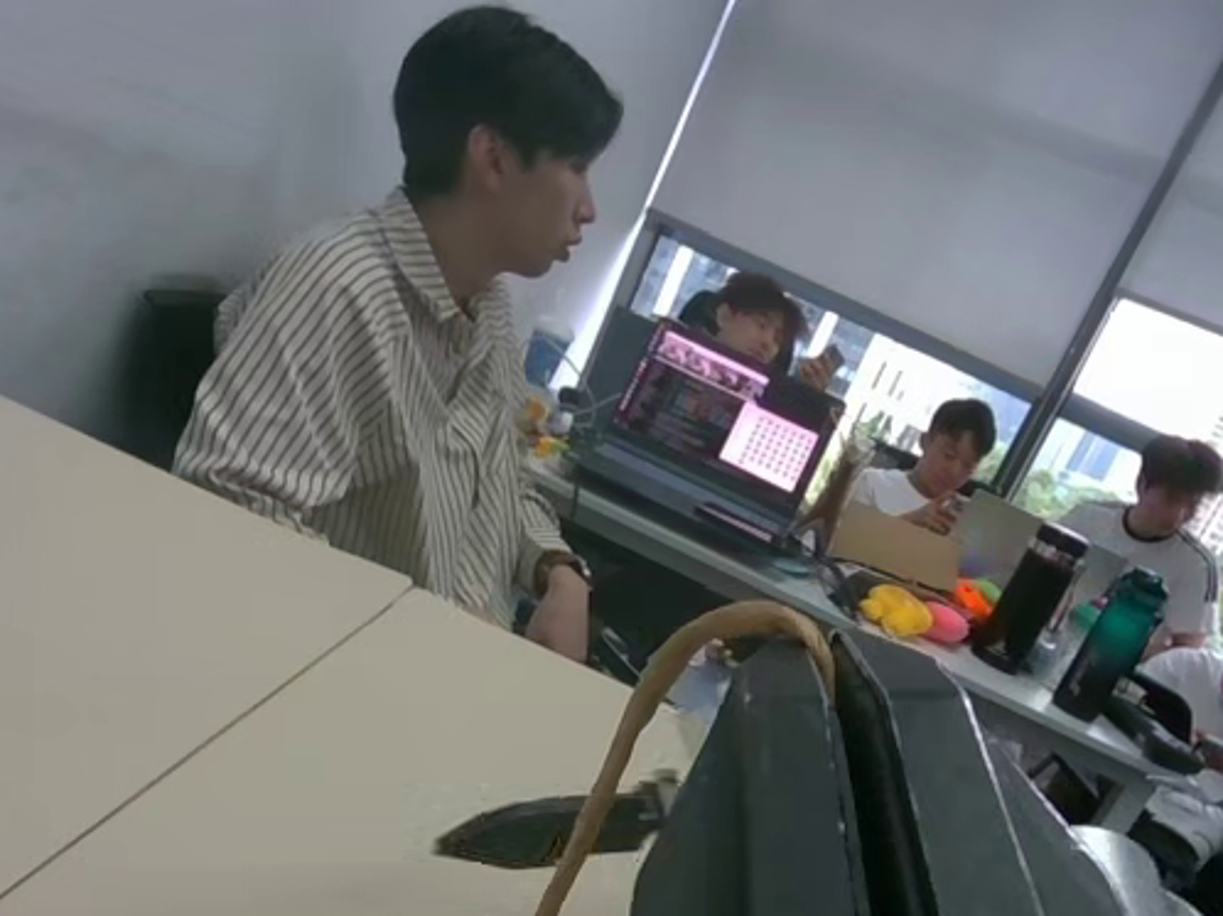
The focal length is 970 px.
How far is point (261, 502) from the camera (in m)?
0.783
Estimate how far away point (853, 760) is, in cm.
7.7
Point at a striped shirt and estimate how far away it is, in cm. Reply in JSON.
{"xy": [359, 403], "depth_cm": 84.9}
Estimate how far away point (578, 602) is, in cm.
105.6
